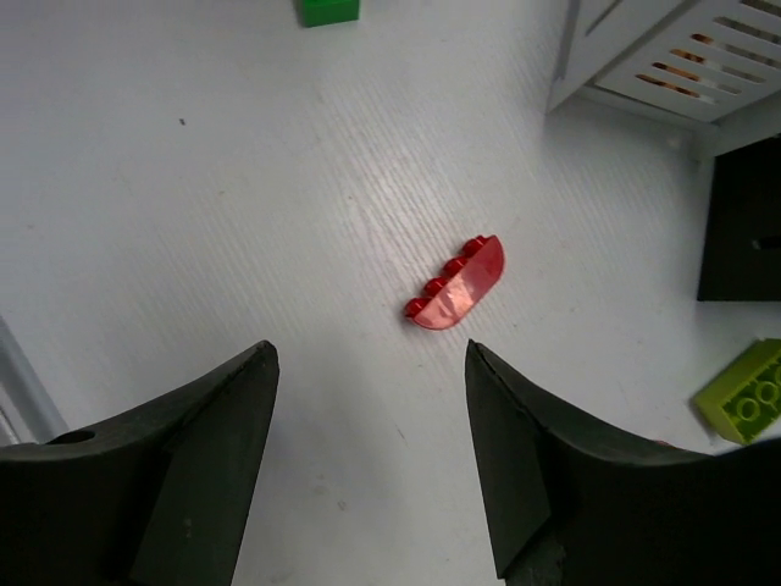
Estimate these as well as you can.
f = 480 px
Query: For alignment with the yellow-green brick @ <738, 403>, what lateral step should the arm take?
A. right by 213 millimetres
B. left by 213 millimetres
Result: A.
Query: If we only count the gripper's forward direction, how far is the yellow-green brick @ <738, 403> from the fingertips?
A. 98 millimetres
B. 50 millimetres
Result: B.
